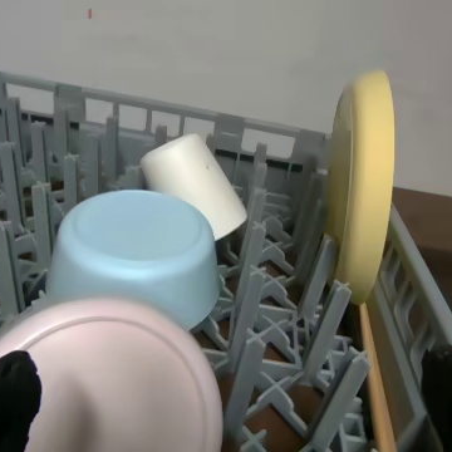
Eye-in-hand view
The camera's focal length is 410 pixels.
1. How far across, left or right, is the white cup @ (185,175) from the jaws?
1.3 inches to the left
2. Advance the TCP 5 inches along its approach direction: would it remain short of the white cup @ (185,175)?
Yep
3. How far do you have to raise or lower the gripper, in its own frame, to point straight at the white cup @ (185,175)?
1.4 inches down
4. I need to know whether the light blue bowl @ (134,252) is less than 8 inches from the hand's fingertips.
Yep
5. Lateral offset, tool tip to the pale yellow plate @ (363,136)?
3.4 inches to the right
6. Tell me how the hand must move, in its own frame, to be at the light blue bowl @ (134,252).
2.1 inches to the left, 1.8 inches down and 5.4 inches forward
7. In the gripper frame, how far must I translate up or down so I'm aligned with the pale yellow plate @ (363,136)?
0.5 inches up
